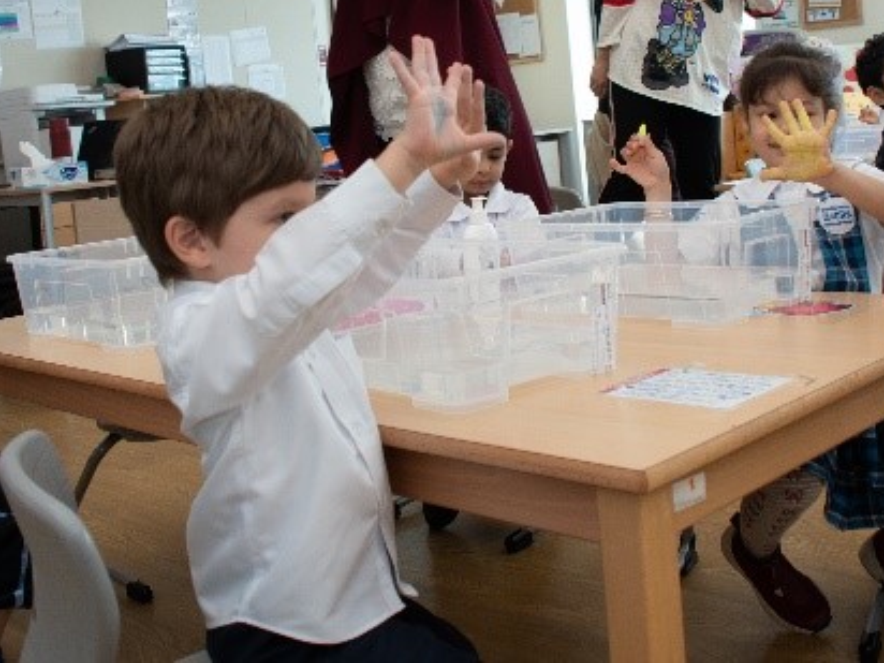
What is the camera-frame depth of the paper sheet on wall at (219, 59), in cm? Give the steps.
Edges: (214, 34), (219, 84)
Physical size parallel to the image plane: about 30.0 cm
Apparent size = sqrt((219 - 214)^2 + (84 - 34)^2) = 50 px
Focal length: about 1200 px
Depth = focal length * physical size / apparent size = 1200 * 30.0 / 50 = 720.0 cm
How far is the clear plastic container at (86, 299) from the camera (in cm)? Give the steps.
Edges: (17, 290), (164, 290)
Physical size parallel to the image plane: about 24.9 cm
Apparent size = 164 - 17 = 147 px
Depth = focal length * physical size / apparent size = 1200 * 24.9 / 147 = 203.3 cm
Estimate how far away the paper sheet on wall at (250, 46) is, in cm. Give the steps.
Edges: (230, 50), (269, 42)
Physical size parallel to the image plane: about 24.0 cm
Apparent size = sqrt((269 - 230)^2 + (50 - 42)^2) = 40 px
Depth = focal length * physical size / apparent size = 1200 * 24.0 / 40 = 720.0 cm
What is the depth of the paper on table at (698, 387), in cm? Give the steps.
Edges: (607, 393), (791, 378)
Physical size parallel to the image plane: about 19.8 cm
Apparent size = sqrt((791 - 607)^2 + (393 - 378)^2) = 185 px
Depth = focal length * physical size / apparent size = 1200 * 19.8 / 185 = 128.4 cm
